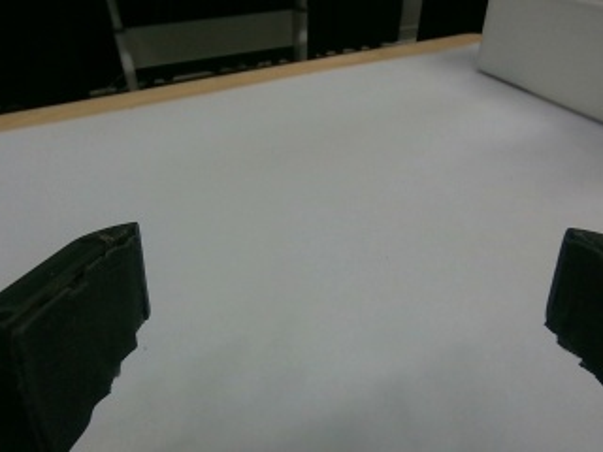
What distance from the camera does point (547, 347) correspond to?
0.616 feet

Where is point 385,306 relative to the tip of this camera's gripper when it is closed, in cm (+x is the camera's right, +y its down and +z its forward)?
(3.1, 3.3, 9.3)

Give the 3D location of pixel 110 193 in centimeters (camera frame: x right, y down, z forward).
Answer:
(-13.1, -2.3, 28.2)

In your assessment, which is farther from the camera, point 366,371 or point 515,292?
point 515,292

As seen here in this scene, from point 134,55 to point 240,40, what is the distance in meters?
0.430

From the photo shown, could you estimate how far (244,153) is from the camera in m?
0.327

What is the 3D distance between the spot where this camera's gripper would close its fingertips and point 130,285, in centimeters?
5.6

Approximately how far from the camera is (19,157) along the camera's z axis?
0.318 m

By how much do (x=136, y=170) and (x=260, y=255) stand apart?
0.134 metres

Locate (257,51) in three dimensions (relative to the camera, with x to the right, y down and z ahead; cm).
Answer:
(-19.4, -76.7, 180.3)

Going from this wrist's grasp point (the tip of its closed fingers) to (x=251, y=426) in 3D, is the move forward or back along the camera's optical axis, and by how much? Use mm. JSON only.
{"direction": "forward", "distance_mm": 47}

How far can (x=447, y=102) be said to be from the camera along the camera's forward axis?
408 millimetres

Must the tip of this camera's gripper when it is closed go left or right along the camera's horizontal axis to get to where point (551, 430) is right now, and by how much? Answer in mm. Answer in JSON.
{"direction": "right", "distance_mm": 87}

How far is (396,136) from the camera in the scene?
0.352 metres

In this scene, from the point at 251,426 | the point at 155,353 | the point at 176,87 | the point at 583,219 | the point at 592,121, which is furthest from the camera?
the point at 176,87

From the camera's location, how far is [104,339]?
0.073 meters

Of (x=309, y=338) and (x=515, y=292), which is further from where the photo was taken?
(x=515, y=292)

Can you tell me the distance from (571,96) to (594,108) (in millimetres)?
24

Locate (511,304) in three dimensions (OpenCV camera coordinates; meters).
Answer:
(0.108, 0.040, 0.208)

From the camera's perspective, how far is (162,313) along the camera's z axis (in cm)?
20.3

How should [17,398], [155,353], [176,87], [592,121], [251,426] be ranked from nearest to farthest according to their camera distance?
1. [17,398]
2. [251,426]
3. [155,353]
4. [592,121]
5. [176,87]

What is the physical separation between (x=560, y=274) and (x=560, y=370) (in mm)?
125

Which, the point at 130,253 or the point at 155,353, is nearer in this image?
the point at 130,253

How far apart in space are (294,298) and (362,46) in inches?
100.71

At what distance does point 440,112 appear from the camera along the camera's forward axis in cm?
39.1

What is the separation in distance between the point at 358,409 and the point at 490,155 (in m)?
0.246

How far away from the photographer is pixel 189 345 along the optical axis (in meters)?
0.189
